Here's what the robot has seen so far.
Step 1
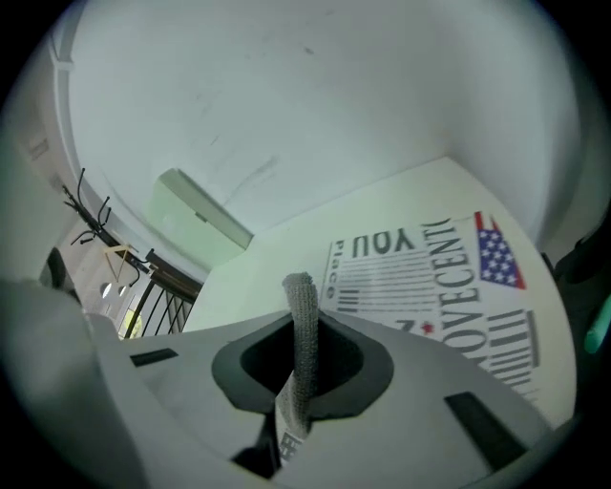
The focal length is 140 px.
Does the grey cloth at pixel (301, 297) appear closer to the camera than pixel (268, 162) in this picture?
Yep
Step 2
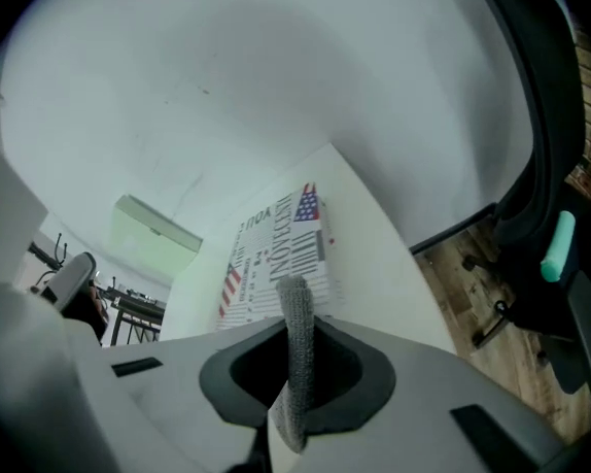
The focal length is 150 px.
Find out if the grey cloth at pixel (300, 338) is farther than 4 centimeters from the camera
Yep
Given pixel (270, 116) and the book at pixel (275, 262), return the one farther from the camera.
It's pixel (270, 116).
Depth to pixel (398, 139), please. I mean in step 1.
It's 18.1 centimeters away.
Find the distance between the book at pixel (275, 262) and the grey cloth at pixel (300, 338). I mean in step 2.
About 9.8 centimeters apart.
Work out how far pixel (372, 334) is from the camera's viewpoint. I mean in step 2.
Its depth is about 7.2 centimeters.
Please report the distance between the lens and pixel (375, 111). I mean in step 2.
25.9 centimeters or so.
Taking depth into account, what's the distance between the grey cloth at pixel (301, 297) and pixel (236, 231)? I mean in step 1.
Best guess: 38.9 centimeters.
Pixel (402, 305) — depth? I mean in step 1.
The camera is 8.8 centimeters from pixel (402, 305).
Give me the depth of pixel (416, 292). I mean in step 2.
I'd estimate 9.9 centimeters.
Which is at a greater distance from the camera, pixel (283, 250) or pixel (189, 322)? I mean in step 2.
That would be pixel (189, 322).
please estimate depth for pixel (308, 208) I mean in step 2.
18.1 centimeters.
